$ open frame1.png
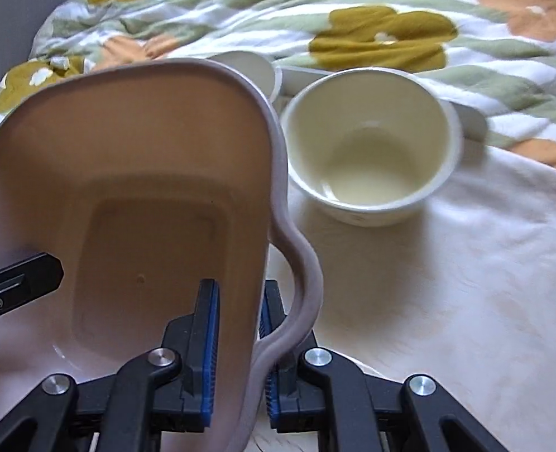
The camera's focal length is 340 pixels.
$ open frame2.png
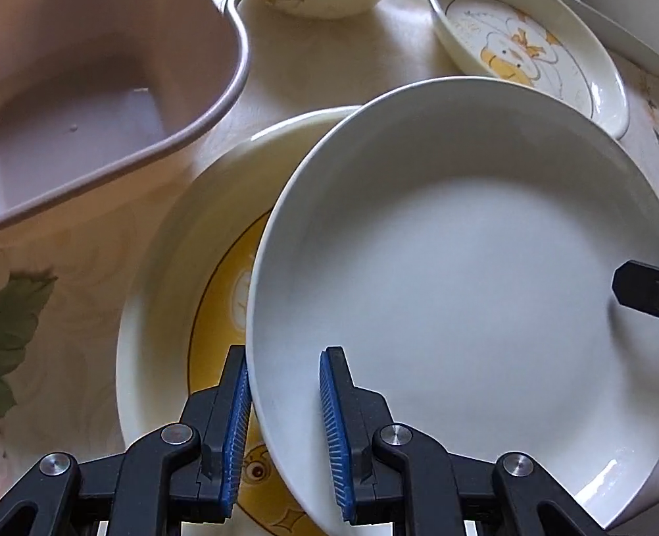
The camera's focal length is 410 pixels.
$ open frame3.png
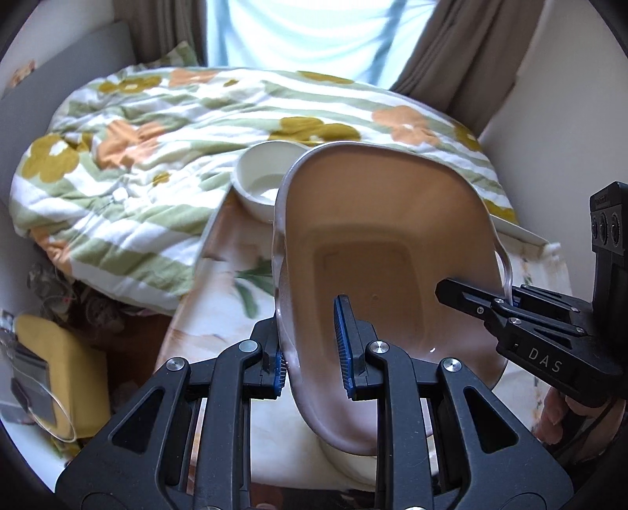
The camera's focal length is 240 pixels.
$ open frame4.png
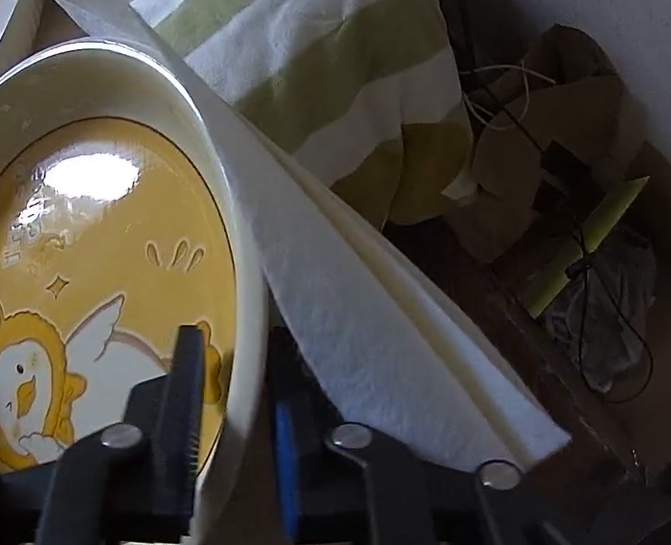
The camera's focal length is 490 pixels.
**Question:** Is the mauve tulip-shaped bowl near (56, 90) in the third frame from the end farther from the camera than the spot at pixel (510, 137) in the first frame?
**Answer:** Nope.

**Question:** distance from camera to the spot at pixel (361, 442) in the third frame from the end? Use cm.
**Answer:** 7.8 centimeters.

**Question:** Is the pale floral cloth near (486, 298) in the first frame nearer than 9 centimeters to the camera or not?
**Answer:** Nope.

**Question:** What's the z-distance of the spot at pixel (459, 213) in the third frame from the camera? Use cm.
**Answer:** 14.7 centimeters.

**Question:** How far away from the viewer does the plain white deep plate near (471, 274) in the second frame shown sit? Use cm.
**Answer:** 14.3 centimeters.

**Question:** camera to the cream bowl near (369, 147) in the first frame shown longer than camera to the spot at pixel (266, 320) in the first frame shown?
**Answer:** Yep.

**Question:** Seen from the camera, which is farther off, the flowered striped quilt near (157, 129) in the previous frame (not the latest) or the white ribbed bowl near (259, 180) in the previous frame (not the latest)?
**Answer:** The flowered striped quilt.

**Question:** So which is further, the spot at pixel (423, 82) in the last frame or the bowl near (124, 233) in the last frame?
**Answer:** The spot at pixel (423, 82) in the last frame.

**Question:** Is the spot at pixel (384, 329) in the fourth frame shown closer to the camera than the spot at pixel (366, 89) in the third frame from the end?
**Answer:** Yep.

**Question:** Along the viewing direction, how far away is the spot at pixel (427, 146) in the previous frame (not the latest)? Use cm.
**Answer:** 80.1 centimeters.

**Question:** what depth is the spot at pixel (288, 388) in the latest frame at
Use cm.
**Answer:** 9.4 centimeters.

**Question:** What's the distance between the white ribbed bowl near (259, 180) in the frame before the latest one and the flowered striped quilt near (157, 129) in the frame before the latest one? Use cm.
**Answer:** 60.5 centimeters.

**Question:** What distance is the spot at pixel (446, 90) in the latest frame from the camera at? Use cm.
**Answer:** 47.8 centimeters.

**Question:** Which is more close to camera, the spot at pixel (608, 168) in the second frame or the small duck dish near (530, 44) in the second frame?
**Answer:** The spot at pixel (608, 168) in the second frame.

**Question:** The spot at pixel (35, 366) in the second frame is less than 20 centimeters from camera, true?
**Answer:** Yep.

